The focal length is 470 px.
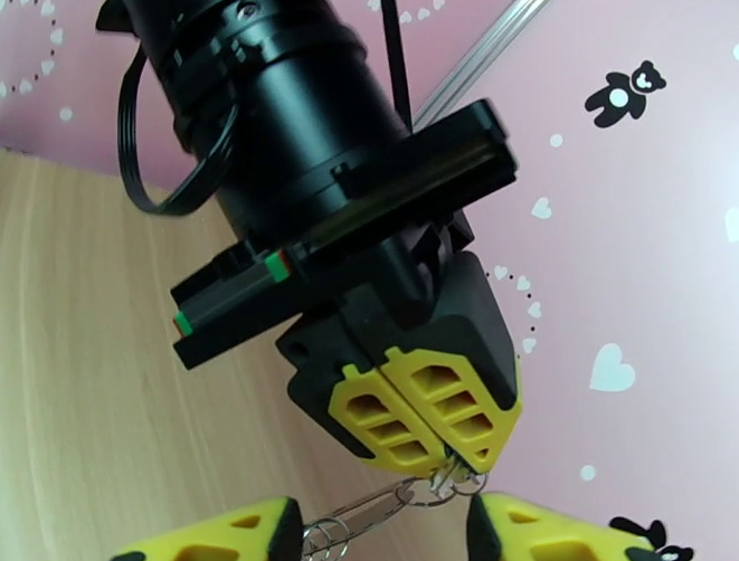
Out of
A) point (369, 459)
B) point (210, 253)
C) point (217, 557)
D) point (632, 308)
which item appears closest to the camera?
point (217, 557)

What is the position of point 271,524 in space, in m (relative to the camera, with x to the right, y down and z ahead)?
(-0.018, 0.044, 0.076)

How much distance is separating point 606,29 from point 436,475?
82.3cm

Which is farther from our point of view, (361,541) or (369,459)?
(361,541)

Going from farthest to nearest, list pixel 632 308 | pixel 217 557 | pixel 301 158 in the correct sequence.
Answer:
pixel 632 308 > pixel 301 158 > pixel 217 557

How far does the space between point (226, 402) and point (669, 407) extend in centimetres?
55.1

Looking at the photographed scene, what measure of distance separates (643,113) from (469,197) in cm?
68.0

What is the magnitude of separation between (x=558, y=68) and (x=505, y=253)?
34.9cm

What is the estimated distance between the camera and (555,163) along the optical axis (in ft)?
2.294

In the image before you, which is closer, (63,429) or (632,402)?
(63,429)

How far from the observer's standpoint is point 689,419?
47.8cm

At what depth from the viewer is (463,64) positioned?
0.817 metres

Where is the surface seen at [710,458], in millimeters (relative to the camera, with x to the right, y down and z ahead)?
(435, 228, 443)

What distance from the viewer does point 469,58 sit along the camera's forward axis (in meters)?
0.810

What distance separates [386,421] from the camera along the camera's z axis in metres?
0.126

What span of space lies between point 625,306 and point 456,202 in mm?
583

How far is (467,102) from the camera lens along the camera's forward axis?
84.0cm

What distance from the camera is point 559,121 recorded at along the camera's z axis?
2.310 feet

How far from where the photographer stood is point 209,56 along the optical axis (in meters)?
0.102

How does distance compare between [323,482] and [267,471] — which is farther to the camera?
[323,482]

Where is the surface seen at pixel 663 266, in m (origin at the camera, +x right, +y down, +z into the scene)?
(0.401, -0.020, 0.550)

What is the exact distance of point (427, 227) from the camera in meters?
0.125

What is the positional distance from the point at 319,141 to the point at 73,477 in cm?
38.3
